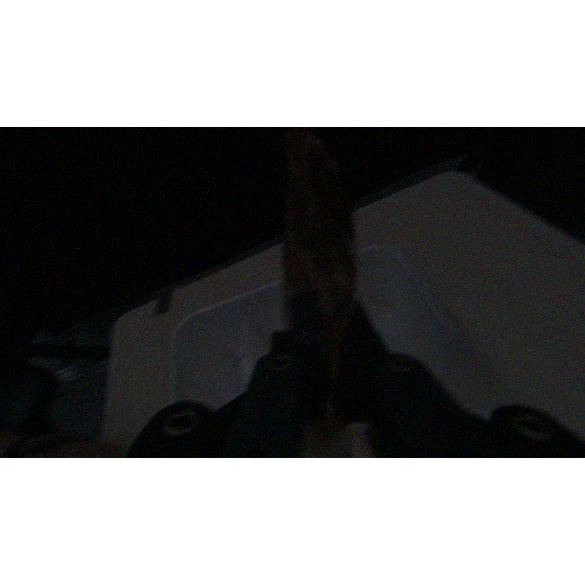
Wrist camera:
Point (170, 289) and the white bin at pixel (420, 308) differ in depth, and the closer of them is the white bin at pixel (420, 308).
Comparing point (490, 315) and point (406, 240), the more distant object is point (406, 240).
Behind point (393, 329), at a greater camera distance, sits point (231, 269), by 5.5 inches.
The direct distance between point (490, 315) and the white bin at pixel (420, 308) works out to 4.2 inches.
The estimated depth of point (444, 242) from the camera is 15.6 inches.
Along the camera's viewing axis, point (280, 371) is 2.7 inches out.
